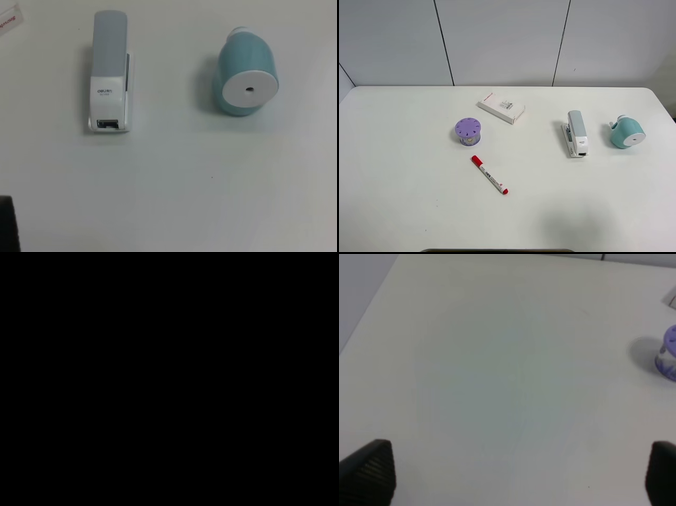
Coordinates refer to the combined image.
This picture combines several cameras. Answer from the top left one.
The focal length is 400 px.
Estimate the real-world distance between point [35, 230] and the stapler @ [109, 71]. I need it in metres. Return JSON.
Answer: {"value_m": 0.177}
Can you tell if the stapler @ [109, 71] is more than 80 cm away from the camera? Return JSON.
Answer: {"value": false}
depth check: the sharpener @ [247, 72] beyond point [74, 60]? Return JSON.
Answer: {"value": false}
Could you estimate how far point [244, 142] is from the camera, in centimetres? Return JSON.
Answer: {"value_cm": 45.2}
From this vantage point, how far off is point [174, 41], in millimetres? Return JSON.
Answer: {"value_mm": 549}
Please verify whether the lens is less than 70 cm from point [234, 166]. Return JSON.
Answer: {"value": true}
